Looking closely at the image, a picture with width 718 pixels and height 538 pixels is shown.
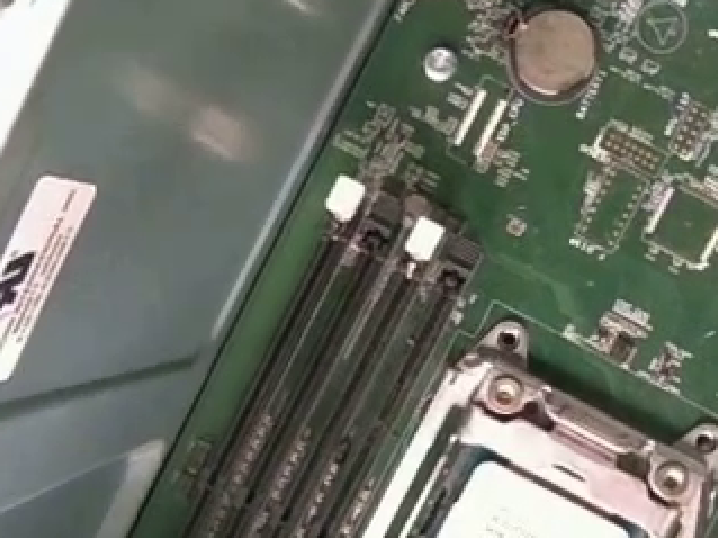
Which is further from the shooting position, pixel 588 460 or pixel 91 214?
pixel 588 460

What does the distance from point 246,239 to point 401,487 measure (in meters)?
0.073

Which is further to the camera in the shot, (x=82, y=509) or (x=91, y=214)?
(x=82, y=509)

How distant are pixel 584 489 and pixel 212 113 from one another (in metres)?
0.127

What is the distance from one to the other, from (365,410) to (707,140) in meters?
0.109

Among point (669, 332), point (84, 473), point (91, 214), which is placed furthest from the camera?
point (669, 332)

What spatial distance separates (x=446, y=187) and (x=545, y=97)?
0.033 metres

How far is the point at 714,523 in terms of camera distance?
0.215 meters

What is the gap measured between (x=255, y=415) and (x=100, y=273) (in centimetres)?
9.1

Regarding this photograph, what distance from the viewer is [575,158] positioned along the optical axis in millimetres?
221

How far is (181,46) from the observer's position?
13.2 centimetres

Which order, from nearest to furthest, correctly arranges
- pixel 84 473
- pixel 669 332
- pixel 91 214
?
pixel 91 214 → pixel 84 473 → pixel 669 332

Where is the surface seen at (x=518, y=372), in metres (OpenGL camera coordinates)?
(0.040, -0.026, -0.217)

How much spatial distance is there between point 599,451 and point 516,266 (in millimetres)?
51

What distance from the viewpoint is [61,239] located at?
0.127 meters

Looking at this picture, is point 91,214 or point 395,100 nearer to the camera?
point 91,214

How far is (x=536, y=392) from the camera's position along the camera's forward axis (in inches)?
8.50

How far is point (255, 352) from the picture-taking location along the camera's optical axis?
232 millimetres

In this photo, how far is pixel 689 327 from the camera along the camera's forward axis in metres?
0.217

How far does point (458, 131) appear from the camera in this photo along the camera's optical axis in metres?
0.225

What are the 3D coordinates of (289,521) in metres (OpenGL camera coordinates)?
(-0.018, -0.065, -0.226)

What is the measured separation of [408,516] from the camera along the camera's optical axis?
0.223 meters

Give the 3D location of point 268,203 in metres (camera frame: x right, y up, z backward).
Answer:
(-0.021, 0.015, -0.220)
